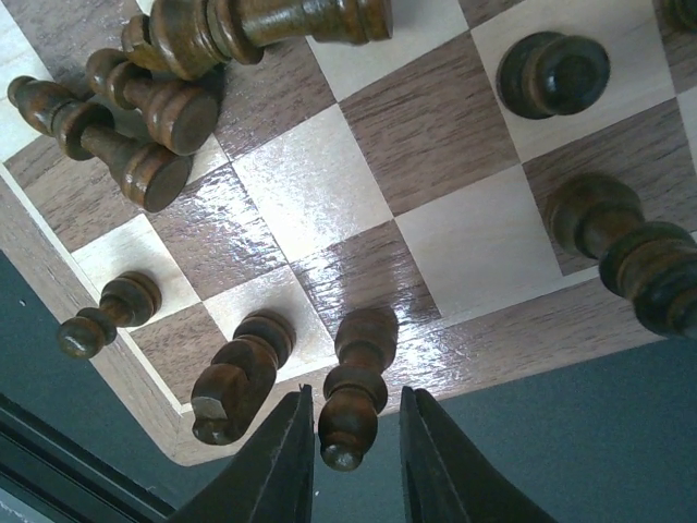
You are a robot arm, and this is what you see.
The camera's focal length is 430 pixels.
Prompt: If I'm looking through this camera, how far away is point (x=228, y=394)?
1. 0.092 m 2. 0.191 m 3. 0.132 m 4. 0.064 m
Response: 1. 0.092 m

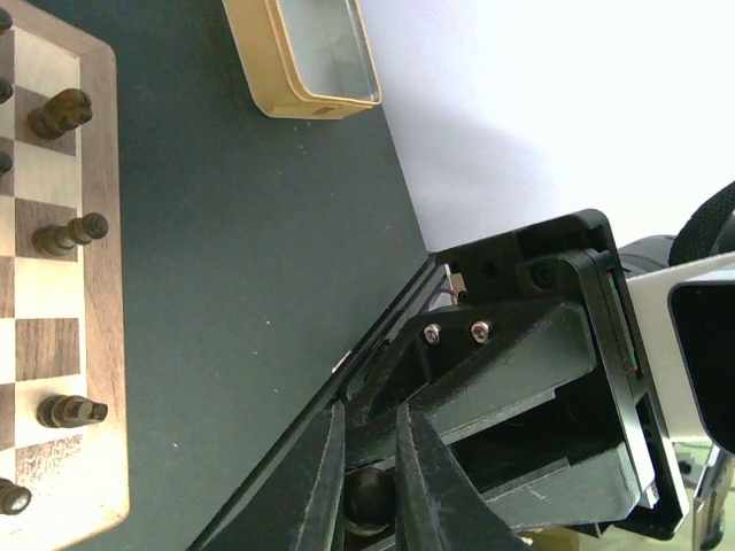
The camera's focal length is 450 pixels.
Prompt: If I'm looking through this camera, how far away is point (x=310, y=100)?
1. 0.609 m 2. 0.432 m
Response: 2. 0.432 m

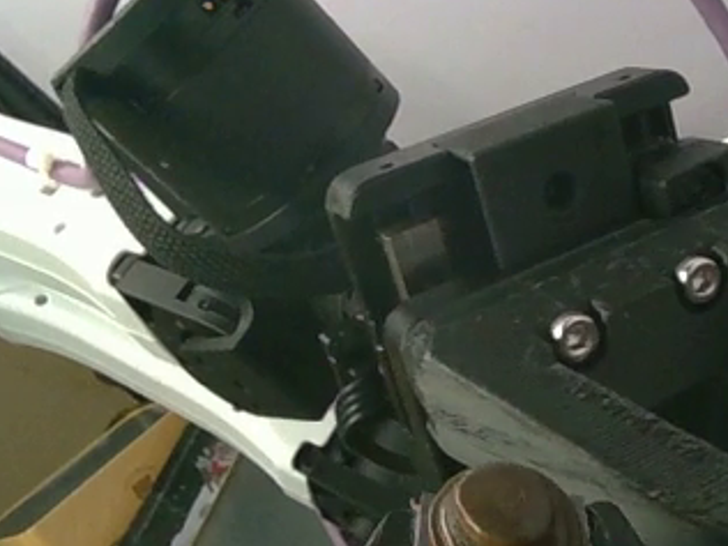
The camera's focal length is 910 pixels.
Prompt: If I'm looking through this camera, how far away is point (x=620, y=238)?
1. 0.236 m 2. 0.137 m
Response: 2. 0.137 m

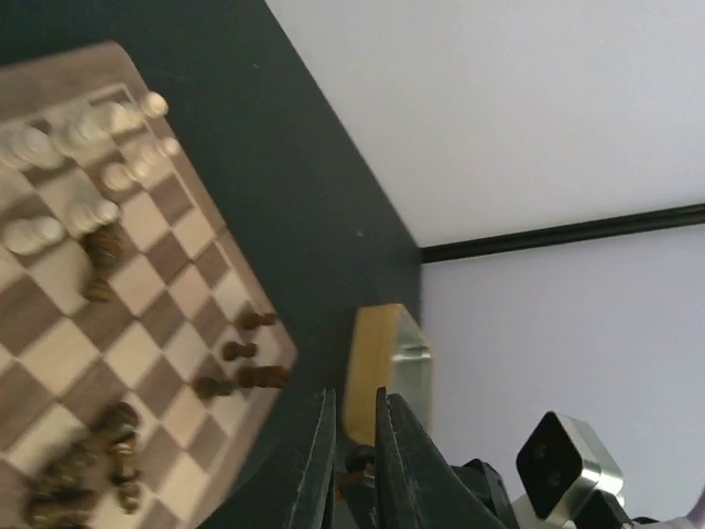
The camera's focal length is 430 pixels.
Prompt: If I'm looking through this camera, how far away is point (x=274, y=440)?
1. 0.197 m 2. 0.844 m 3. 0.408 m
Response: 3. 0.408 m

